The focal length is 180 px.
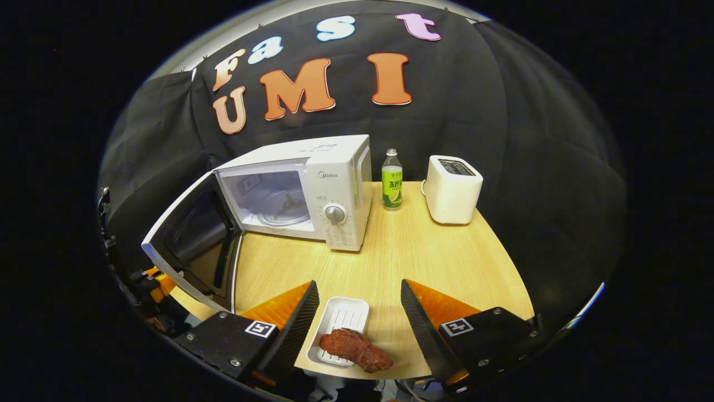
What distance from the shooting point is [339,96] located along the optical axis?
621mm

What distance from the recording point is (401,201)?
613 millimetres

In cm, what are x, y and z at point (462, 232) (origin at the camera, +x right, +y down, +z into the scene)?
(28.8, 8.4, 42.2)

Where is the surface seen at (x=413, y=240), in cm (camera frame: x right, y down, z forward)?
(14.0, 9.9, 42.6)

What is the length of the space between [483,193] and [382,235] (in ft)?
2.239

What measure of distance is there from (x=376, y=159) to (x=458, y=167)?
39.7cm

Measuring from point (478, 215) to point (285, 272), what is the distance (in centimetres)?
58.3

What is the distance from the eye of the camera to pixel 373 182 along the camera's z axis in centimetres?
76.8

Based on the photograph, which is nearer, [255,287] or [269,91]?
[255,287]

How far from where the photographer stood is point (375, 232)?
470mm

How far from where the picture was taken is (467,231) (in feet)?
1.375

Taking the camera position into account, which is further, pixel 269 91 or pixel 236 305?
pixel 269 91

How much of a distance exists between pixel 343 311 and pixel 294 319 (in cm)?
21.8

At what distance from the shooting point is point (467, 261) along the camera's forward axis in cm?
33.1

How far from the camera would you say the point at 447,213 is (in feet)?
1.459

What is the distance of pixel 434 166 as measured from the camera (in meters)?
0.479

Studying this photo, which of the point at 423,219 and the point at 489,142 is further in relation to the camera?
the point at 489,142
